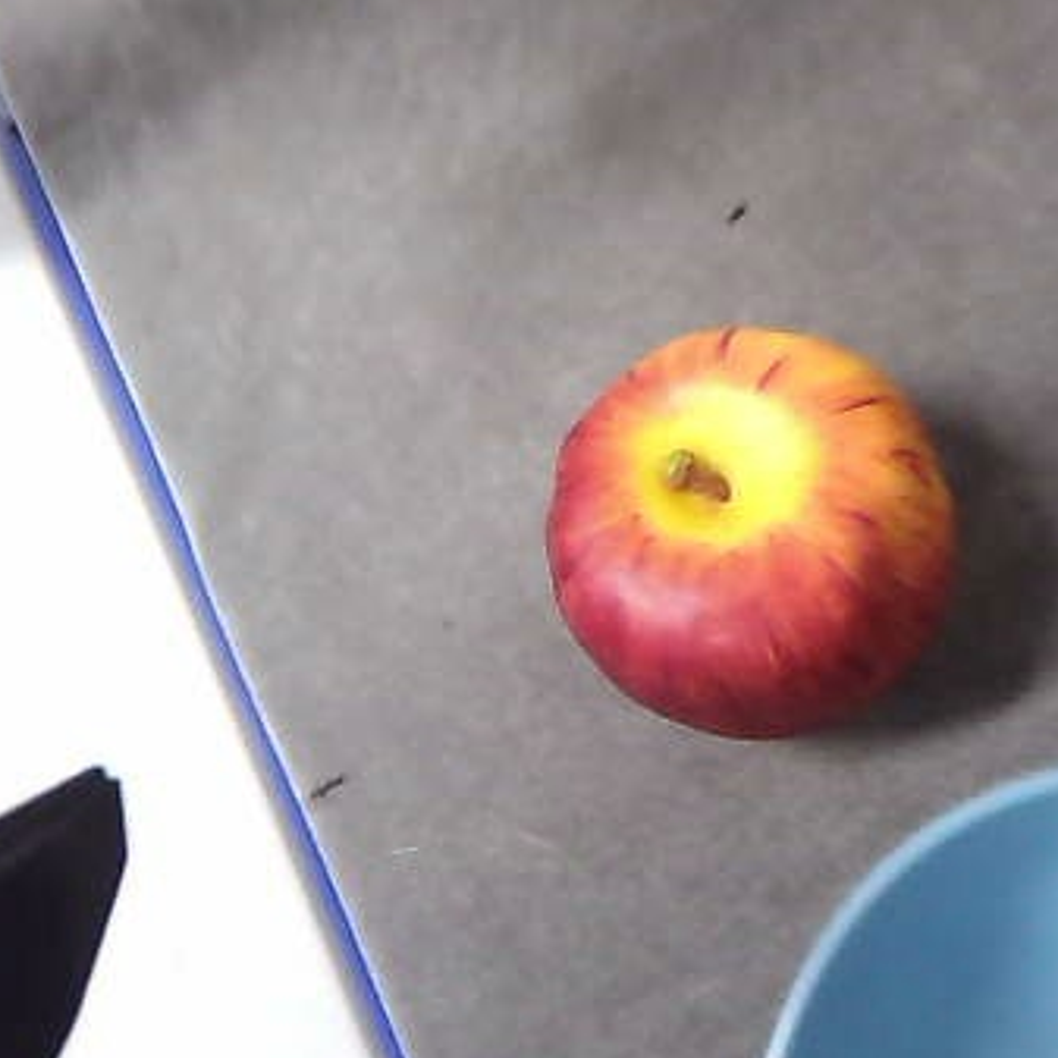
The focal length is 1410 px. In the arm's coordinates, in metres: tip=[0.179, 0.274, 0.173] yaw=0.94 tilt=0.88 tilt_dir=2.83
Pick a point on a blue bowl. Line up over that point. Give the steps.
Blue bowl: at (996, 1037)
Spot straight below the gripper: (892, 958)
Error right in the image ≈ 0.010 m
Error up in the image ≈ -0.009 m
Image right, in the arm's axes = (cos(yaw), sin(yaw)) = (cos(0.94), sin(0.94)) = (0.590, 0.808)
Image up, in the arm's axes = (-sin(yaw), cos(yaw)) = (-0.808, 0.590)
Move = error right * image right + error up * image up = 0.010 * (0.590, 0.808) + (-0.009) * (-0.808, 0.590) = (0.013, 0.003) m
New position = tip + move = (0.179, 0.274) + (0.013, 0.003) = (0.192, 0.277) m
Distance to move = sqrt(0.013^2 + 0.003^2) = 0.013 m
Lined up before moving (within 0.02 m)? 0.013 < 0.02, so yes
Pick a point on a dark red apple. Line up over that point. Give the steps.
Dark red apple: at (751, 529)
Spot straight below the gripper: (892, 958)
Error right in the image ≈ -0.016 m
Error up in the image ≈ 0.066 m
Image right, in the arm's axes = (cos(yaw), sin(yaw)) = (cos(0.94), sin(0.94)) = (0.590, 0.808)
Image up, in the arm's axes = (-sin(yaw), cos(yaw)) = (-0.808, 0.590)
Move = error right * image right + error up * image up = -0.016 * (0.590, 0.808) + 0.066 * (-0.808, 0.590) = (-0.063, 0.026) m
New position = tip + move = (0.179, 0.274) + (-0.063, 0.026) = (0.116, 0.300) m
Distance to move = sqrt((-0.063)^2 + 0.026^2) = 0.068 m
Lined up before moving (within 0.02 m)? 0.068 >= 0.02, so no
